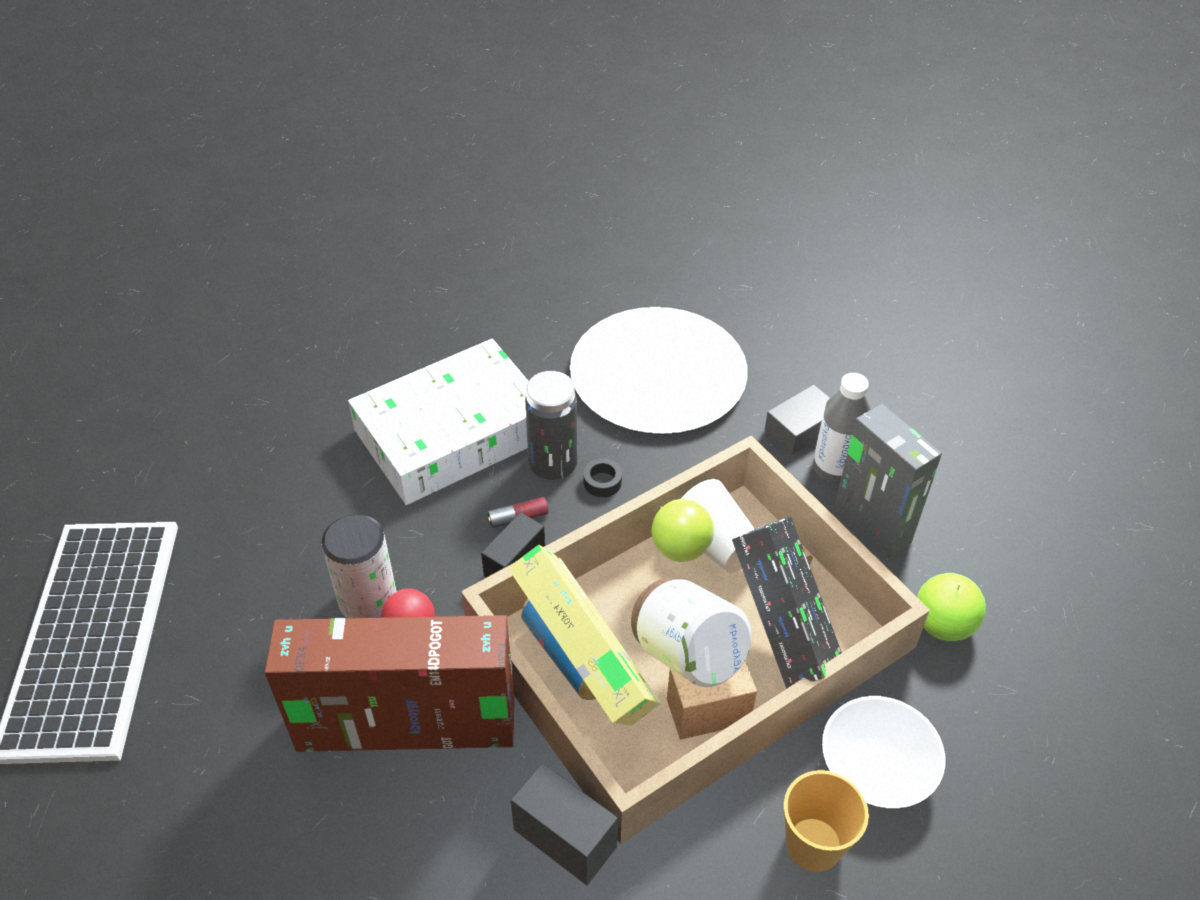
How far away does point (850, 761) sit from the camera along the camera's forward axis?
1.228m

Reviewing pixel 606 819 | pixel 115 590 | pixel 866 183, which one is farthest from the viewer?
pixel 866 183

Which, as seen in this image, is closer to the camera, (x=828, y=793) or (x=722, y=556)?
(x=828, y=793)

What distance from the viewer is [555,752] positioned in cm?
123.4

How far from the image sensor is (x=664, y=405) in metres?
1.557

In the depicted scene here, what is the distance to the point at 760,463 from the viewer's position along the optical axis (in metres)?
1.411

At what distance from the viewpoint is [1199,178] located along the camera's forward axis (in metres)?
1.896

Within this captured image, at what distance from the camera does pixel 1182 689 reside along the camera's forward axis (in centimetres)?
129.1

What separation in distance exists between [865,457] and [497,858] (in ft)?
1.929

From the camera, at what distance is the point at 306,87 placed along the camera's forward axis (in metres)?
2.049

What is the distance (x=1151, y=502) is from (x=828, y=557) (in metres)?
0.427

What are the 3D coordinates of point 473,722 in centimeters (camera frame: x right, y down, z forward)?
(-12.7, 27.4, 119.7)

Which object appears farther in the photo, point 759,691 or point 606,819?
point 759,691

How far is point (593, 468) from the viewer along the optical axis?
4.829 feet

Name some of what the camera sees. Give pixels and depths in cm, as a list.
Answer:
- block (564, 823): 111.4 cm

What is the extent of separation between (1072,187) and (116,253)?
146.8 cm

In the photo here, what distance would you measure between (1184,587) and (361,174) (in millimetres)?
1314

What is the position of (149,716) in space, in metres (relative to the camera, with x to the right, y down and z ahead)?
(-0.477, 0.282, 1.261)
